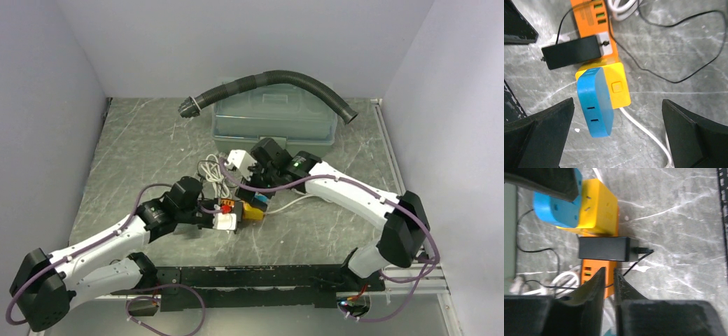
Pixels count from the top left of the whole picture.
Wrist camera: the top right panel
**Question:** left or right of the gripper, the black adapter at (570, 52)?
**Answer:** It's left for the black adapter at (570, 52).

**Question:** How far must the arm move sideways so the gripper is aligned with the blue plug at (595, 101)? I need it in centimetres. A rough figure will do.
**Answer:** About 2 cm to the left, I think.

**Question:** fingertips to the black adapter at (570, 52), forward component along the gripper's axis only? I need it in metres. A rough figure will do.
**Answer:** 0.07 m or so.

